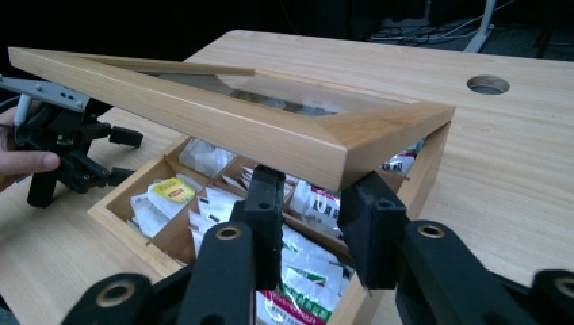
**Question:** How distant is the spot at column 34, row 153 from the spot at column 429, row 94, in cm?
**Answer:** 47.5 cm

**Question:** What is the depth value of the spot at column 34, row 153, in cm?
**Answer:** 30.2 cm

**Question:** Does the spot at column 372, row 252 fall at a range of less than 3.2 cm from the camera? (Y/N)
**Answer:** N

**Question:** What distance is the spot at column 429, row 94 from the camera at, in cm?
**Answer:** 39.9 cm

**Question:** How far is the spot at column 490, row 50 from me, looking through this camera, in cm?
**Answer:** 163.6 cm

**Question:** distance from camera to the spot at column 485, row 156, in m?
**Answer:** 0.310 m

